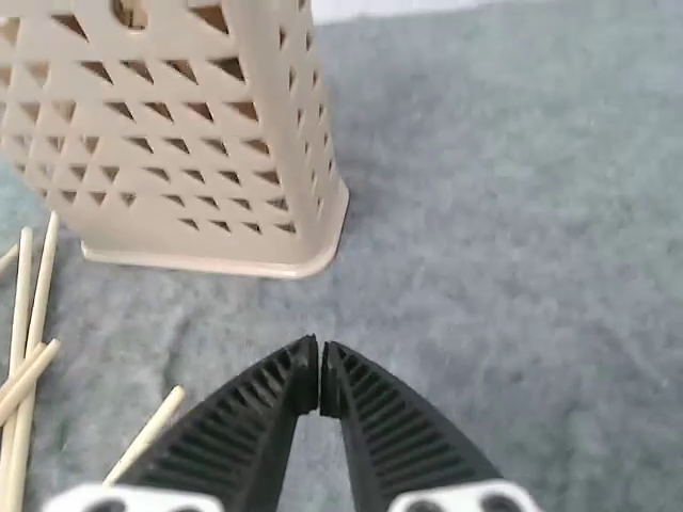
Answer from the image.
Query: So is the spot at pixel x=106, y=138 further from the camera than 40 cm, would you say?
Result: no
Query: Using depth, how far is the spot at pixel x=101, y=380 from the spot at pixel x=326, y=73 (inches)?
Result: It's about 9.4 in.
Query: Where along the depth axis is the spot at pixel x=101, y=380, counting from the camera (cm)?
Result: It's 21.3 cm away.
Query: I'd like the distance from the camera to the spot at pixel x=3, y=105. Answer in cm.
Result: Approximately 17.4 cm.
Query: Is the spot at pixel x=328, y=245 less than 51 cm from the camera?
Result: yes
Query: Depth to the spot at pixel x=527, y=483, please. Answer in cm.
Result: 17.0 cm from the camera.
